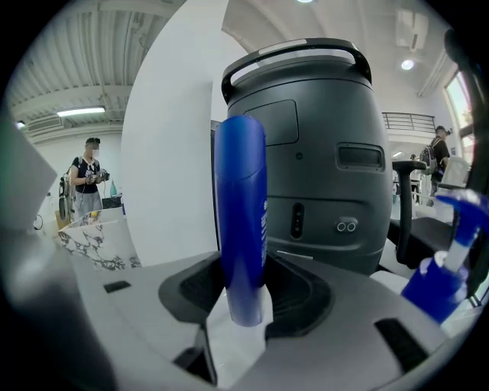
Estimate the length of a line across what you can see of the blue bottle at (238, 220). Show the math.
Physical span ≈ 2.8 cm
Edge pixels: (218, 221), (265, 220)
Span in the image = √((265 − 218)² + (221 − 220)²) = 47 px
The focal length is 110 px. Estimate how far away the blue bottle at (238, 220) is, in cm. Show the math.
Depth = focal length × physical span / span in the image = 110 × 2.8 / 47 = 6.6 cm
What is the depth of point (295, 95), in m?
0.228
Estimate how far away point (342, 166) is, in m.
0.207
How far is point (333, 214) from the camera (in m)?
0.226
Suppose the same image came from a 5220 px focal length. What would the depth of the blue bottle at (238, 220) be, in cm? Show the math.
Depth = focal length × physical span / span in the image = 5220 × 2.8 / 47 = 311.0 cm
